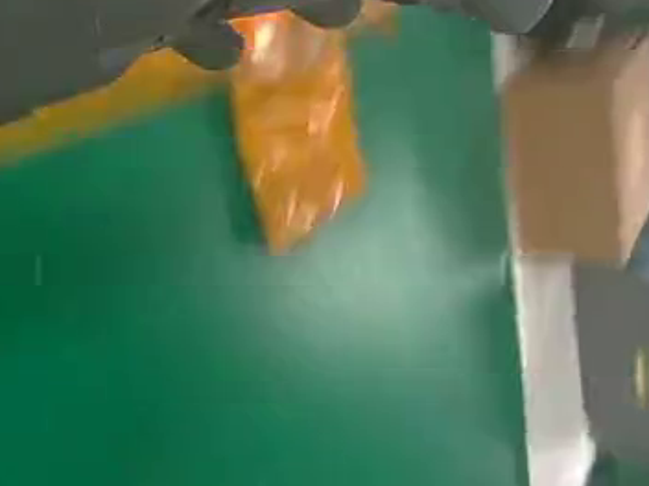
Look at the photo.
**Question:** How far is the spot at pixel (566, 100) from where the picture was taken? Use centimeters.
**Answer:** 78.7 cm

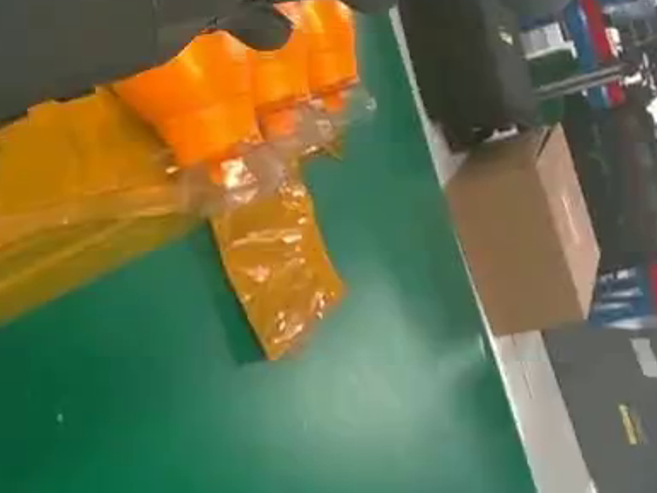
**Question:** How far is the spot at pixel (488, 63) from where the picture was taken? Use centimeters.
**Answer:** 85.7 cm

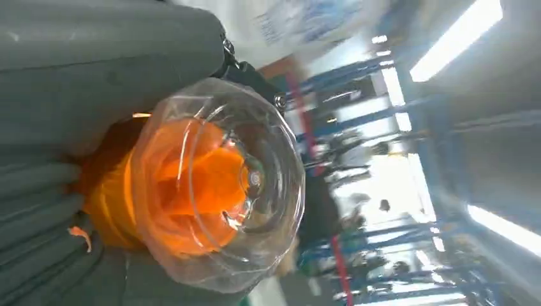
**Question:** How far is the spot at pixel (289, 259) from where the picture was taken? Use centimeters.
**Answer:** 82.2 cm

